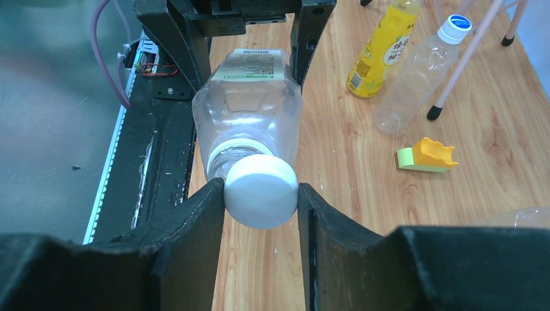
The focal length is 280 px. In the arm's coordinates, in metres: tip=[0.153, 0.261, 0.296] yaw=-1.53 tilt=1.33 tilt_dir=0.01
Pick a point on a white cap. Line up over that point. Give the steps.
White cap: pixel (261, 189)
Where the gripper would land: (261, 187)
Offset right in the image ≈ -0.001 m
Offset up in the image ≈ -0.005 m
Image right, in the arm's axes = (cos(yaw), sin(yaw)) = (cos(-1.53), sin(-1.53)) = (0.041, -0.999)
Image up, in the arm's axes = (-sin(yaw), cos(yaw)) = (0.999, 0.041)
Move = offset right · image right + offset up · image up = -0.001 · (0.041, -0.999) + (-0.005) · (0.999, 0.041) = (-0.005, 0.001) m
New position = tip + move = (0.153, 0.261) + (-0.005, 0.001) = (0.148, 0.262) m
Distance to move = √((-0.005)² + 0.001²) = 0.005 m
Lined up before moving (within 0.02 m)? 0.005 < 0.02, so yes
